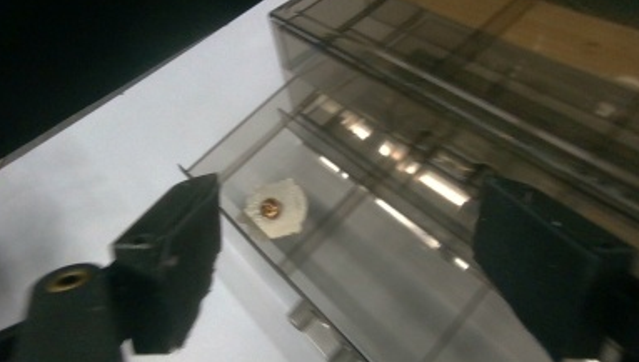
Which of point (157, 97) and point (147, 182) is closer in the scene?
point (147, 182)

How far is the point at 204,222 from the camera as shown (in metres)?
0.081

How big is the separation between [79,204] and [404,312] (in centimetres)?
24.5

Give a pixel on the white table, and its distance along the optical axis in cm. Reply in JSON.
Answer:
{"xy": [84, 186], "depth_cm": 27.8}

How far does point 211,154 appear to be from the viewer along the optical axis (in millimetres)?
198

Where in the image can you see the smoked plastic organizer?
(491,85)

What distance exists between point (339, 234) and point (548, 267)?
0.159 m

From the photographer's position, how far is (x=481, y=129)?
0.130 meters

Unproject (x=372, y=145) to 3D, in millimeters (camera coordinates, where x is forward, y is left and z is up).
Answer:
(221, -32, 21)

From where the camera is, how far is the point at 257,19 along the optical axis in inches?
14.70

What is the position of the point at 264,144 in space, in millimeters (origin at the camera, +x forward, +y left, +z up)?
(223, 34, 23)

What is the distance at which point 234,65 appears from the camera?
0.336 m

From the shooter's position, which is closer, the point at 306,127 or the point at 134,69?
the point at 306,127

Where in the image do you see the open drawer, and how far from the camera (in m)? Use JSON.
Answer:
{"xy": [391, 254], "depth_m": 0.216}

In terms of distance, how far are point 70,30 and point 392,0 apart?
1.260 ft

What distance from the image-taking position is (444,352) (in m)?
0.185

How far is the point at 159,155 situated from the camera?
28.5cm

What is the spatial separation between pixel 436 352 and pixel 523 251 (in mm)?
129

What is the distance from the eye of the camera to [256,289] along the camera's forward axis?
216 mm

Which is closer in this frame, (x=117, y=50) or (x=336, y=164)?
(x=336, y=164)
